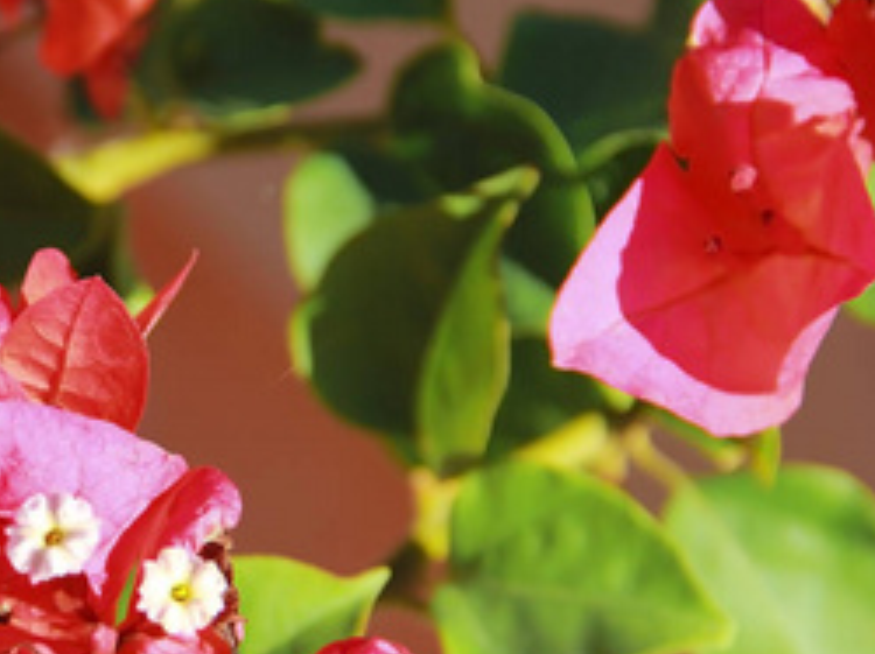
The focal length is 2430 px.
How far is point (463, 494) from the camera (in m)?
0.45
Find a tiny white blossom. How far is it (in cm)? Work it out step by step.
Pixel: (180, 592)
Opposite edges: (141, 571), (222, 610)
Span in the image = √((222 - 141)² + (610 - 571)²) = 90 px
Real span ≈ 1.2 cm
Distance from the camera = focal length · real span / span in the image = 2430 · 1.2 / 90 = 32.4 cm
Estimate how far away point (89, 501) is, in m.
0.34
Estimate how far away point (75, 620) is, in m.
0.34
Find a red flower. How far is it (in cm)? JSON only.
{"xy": [68, 568], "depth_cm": 32.7}
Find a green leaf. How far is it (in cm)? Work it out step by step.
Pixel: (561, 585)
Opposite edges: (453, 568), (729, 620)
Span in the image = √((729 - 453)² + (620 - 568)²) = 281 px
Real span ≈ 5.0 cm
Distance from the camera = focal length · real span / span in the image = 2430 · 5.0 / 281 = 43.2 cm
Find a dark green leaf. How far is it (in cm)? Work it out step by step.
Pixel: (414, 327)
Opposite edges: (386, 435), (453, 197)
Span in the image = √((453 - 386)² + (435 - 197)²) = 247 px
Real span ≈ 4.4 cm
Distance from the camera = focal length · real span / span in the image = 2430 · 4.4 / 247 = 43.3 cm
